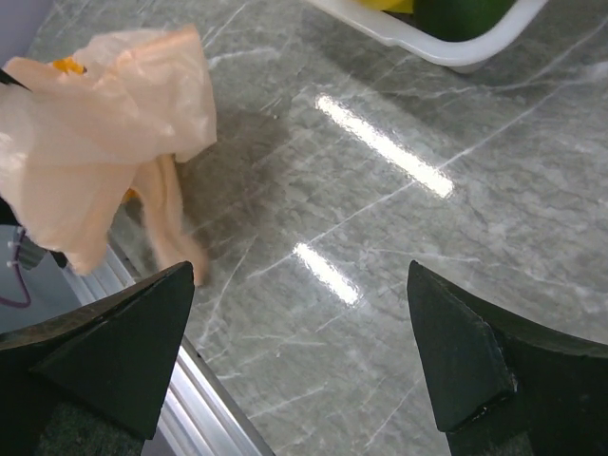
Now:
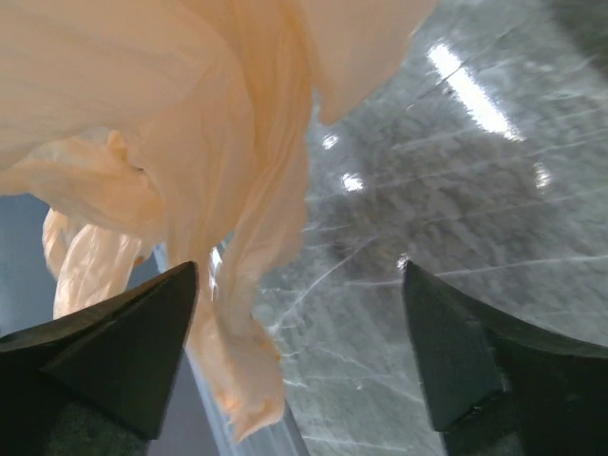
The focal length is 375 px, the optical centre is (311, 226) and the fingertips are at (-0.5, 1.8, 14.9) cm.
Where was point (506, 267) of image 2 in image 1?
[345, 221]
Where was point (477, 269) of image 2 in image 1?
[328, 230]
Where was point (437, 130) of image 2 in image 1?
[277, 145]
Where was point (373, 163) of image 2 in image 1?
[242, 182]
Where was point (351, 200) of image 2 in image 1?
[234, 214]
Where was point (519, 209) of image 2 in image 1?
[341, 179]
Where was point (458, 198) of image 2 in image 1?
[303, 185]
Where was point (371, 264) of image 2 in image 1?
[260, 256]
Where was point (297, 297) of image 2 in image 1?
[215, 304]
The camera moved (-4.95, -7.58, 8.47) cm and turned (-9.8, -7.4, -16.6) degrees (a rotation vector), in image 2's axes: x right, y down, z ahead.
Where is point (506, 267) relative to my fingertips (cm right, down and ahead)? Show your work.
In image 1: (345, 221)
Lens distortion: small
With the camera's turn undone = (345, 221) rotated by (9.8, 7.4, 16.6) degrees = (404, 174)
Parallax in x = 404 - 506 = -102 px
Pixels from centre = 404 - 311 = 93 px
Depth = (focal length * move right - pixels from centre * move ahead) / parallax = (375 * (-4.95) - 93 * 8.47) / (-102) = (-1856.25 - 787.71) / (-102) = -2643.96 / (-102) = 25.9 cm
Right of the camera ≈ 13.6 cm
Down from the camera ≈ 2.9 cm
Offset = (right, down, depth) - fingertips = (13.6, 2.9, 25.9) - (-0.5, 1.8, 14.9) = (14.1, 1.1, 11.0) cm
If I closed now, would that point be between the fingertips? no
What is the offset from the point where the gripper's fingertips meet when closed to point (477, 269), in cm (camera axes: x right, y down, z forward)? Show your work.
In image 1: (328, 230)
Lens distortion: small
With the camera's turn undone = (328, 230) rotated by (9.8, 7.4, 16.6) degrees = (385, 178)
Parallax in x = 385 - 477 = -92 px
Pixels from centre = 385 - 311 = 74 px
Depth = (focal length * move right - pixels from centre * move ahead) / parallax = (375 * (-4.95) - 74 * 8.47) / (-92) = (-1856.25 - 626.78) / (-92) = -2483.03 / (-92) = 27.0 cm
Right of the camera = (x - centre x) * depth / focal length = (477 - 311) * 27.0 / 375 = 12.0 cm
Down from the camera = (y - centre y) * depth / focal length = (269 - 226) * 27.0 / 375 = 3.1 cm
Offset = (right, down, depth) - fingertips = (12.0, 3.1, 27.0) - (-0.5, 1.8, 14.9) = (12.5, 1.3, 12.1) cm
If I closed now, would that point be between the fingertips? no
